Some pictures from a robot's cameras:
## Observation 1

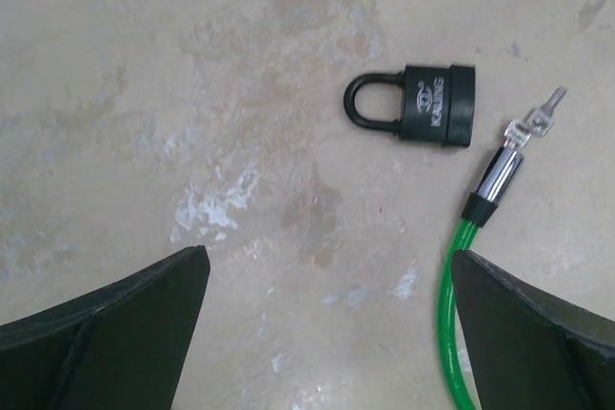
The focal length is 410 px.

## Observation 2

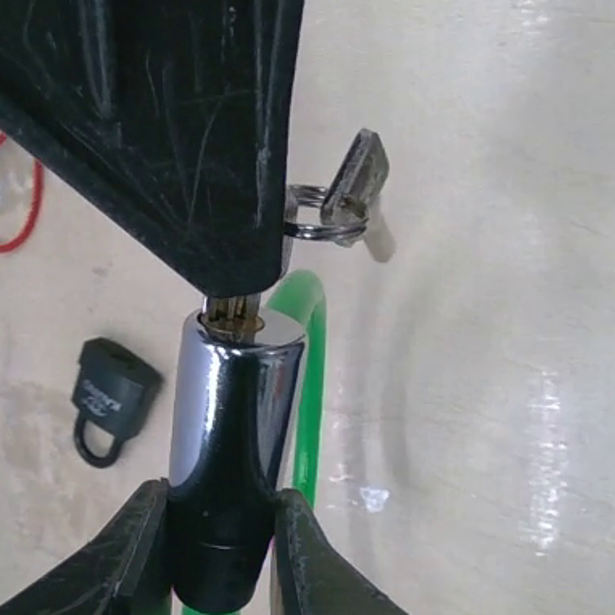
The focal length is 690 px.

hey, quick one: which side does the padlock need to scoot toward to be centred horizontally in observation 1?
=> left
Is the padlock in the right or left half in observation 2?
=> left
